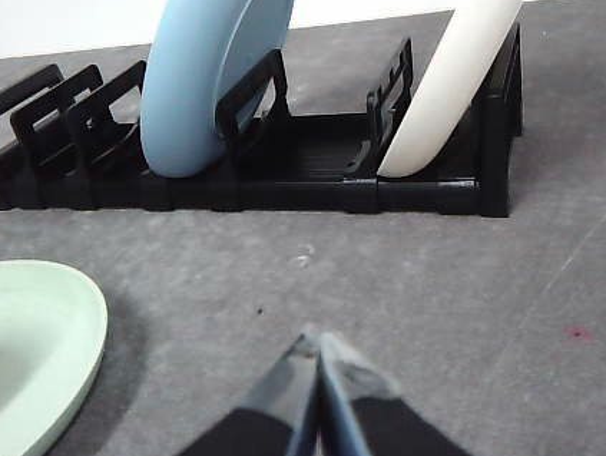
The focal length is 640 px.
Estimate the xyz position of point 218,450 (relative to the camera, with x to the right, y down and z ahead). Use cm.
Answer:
(-1.1, 2.9, 8.4)

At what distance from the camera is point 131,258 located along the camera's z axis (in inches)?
16.75

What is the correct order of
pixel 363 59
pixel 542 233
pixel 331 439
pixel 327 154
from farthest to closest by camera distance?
1. pixel 363 59
2. pixel 327 154
3. pixel 542 233
4. pixel 331 439

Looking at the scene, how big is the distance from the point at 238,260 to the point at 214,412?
11.9 cm

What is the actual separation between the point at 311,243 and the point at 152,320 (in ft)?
0.34

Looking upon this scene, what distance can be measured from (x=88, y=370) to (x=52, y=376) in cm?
3.8

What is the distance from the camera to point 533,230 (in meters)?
0.36

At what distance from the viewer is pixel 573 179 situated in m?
0.39

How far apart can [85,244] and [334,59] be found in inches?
13.37

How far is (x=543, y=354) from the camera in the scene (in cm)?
28.4

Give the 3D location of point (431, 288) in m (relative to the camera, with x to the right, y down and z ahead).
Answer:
(0.068, 0.032, 0.337)

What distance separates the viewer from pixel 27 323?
1.246 ft

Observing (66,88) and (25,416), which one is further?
(66,88)

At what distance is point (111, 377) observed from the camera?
1.095 ft

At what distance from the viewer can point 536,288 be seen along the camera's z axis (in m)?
0.32

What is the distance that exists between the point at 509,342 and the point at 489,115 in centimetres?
12.9

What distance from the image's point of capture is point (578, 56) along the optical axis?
0.55 metres

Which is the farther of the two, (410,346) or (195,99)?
(195,99)

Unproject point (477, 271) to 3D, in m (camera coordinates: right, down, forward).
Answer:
(0.093, 0.023, 0.340)

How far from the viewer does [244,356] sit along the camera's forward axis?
0.33 metres

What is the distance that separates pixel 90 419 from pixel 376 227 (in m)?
0.19

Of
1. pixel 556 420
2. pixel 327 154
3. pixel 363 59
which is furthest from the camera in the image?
pixel 363 59

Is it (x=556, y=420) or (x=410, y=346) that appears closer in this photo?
(x=556, y=420)
